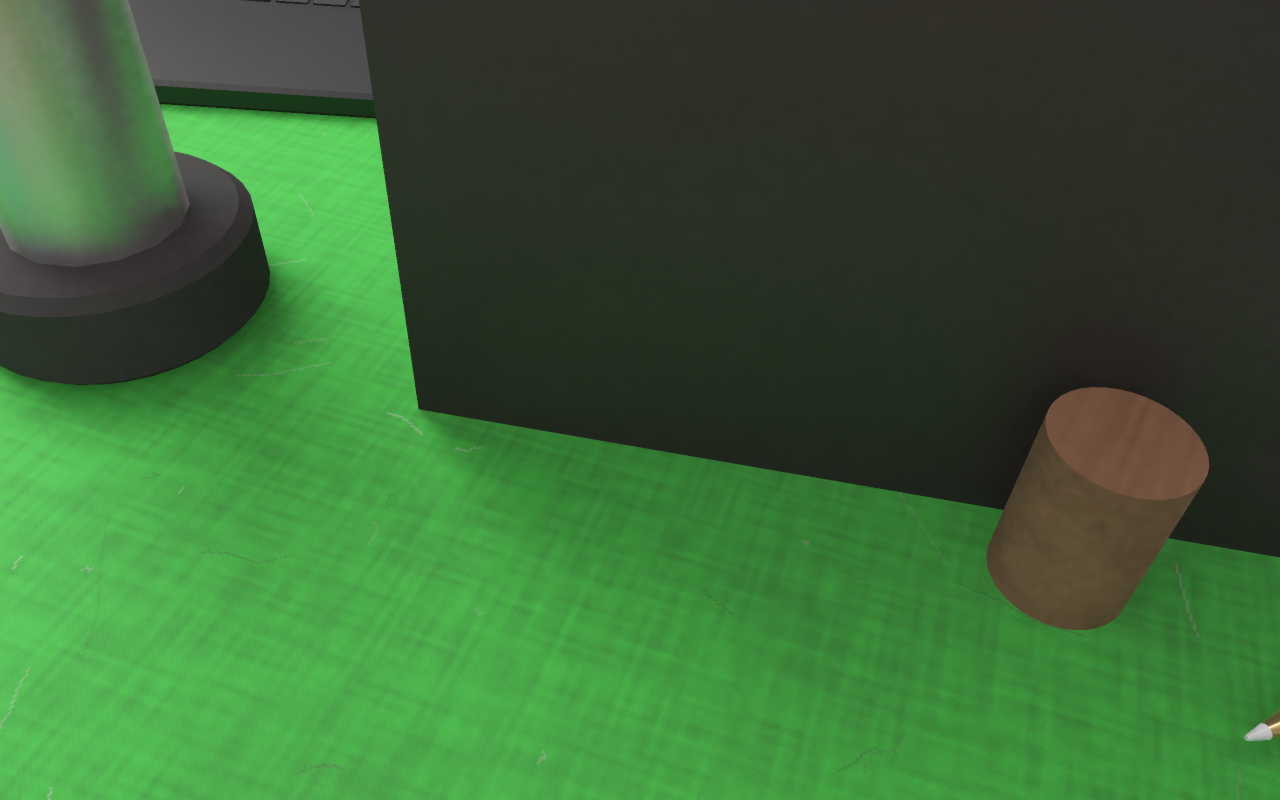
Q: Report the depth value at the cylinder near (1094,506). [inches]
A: About 9.7 inches.
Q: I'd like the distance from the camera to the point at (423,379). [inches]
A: About 12.4 inches.
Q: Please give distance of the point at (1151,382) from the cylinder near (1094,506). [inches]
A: About 1.7 inches.
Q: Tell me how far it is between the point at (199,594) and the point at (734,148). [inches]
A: About 7.1 inches.
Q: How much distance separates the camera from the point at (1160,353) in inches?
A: About 10.2 inches.
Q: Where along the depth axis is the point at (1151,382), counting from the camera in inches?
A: About 10.4 inches.
